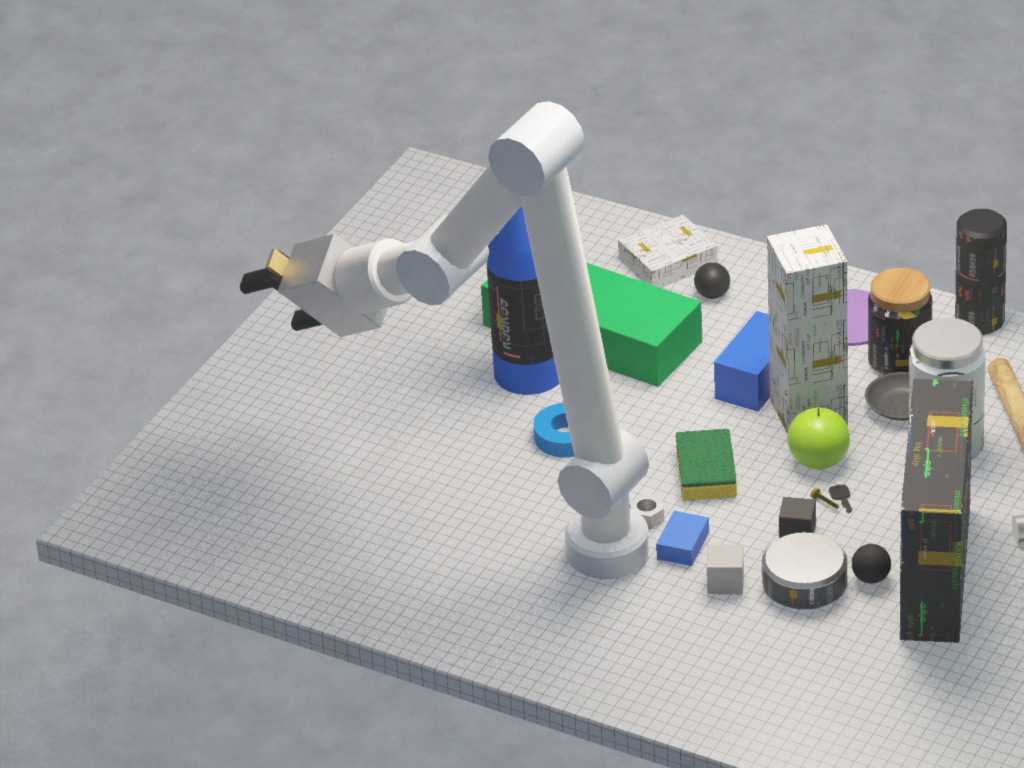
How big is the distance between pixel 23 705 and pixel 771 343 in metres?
1.411

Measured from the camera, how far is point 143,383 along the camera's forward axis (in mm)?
5971

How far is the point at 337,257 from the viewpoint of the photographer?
4.296 m

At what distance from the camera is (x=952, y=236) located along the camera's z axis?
614.7cm

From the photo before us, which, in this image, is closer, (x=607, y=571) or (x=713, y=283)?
(x=607, y=571)

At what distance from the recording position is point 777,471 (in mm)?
4417

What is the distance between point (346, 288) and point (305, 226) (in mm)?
1981

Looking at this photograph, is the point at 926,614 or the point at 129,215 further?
the point at 129,215

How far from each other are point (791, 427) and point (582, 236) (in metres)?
0.466

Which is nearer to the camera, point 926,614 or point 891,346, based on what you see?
point 926,614

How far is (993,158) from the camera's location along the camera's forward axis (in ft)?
20.653

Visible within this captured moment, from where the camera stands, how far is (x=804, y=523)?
14.125 ft

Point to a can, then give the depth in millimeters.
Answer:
(804, 571), 4236 millimeters

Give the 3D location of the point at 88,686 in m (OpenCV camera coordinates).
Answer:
(-0.540, 0.386, 5.474)

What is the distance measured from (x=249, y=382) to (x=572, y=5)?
2211mm

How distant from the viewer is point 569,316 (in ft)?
13.562

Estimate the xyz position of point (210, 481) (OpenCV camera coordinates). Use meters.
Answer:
(-0.313, 0.101, 4.451)

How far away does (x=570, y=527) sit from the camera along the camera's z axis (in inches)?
169.60
